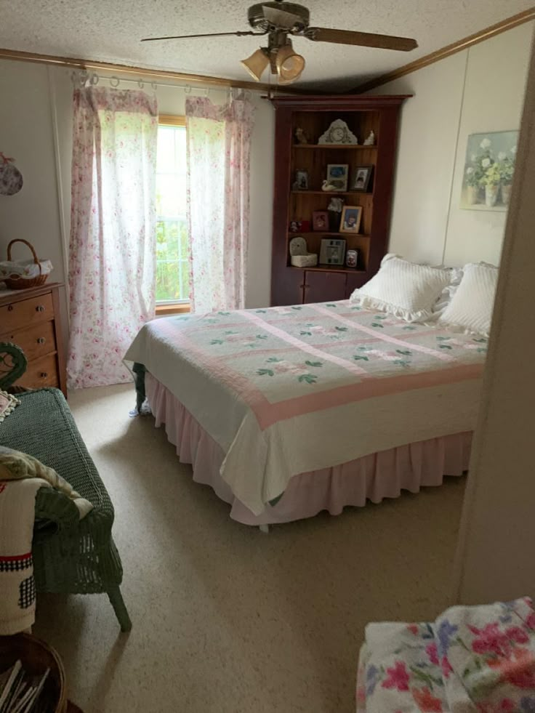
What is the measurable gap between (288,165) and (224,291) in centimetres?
117

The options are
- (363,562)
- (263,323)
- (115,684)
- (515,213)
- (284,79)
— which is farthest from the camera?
(263,323)

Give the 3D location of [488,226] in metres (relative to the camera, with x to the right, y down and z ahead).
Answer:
(1.39, -0.82, 3.22)

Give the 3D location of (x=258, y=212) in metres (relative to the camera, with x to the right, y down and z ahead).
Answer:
(-0.08, -1.24, 4.41)

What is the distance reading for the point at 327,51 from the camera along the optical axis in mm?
3289

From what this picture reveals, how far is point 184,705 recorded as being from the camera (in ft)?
4.93

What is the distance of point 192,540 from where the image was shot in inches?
87.5

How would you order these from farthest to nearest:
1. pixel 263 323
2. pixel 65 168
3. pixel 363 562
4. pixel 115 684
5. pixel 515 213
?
pixel 65 168 > pixel 263 323 > pixel 363 562 > pixel 115 684 > pixel 515 213

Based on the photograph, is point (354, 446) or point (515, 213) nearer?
point (515, 213)

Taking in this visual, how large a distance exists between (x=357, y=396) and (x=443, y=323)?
118cm

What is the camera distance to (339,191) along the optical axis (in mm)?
4211

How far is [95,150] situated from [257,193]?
1.36 m

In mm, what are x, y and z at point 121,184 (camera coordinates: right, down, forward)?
(-1088, -1280, 3812)

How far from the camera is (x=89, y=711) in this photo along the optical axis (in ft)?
4.82

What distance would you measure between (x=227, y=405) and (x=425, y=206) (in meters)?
2.44

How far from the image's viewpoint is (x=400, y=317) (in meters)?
3.33

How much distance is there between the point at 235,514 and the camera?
2.20 metres

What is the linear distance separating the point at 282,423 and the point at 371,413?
0.45 meters

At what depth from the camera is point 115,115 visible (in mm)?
3684

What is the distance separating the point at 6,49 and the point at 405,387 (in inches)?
130

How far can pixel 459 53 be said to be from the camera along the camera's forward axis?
3.30 m

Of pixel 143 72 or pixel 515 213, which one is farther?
pixel 143 72

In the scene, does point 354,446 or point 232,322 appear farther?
point 232,322
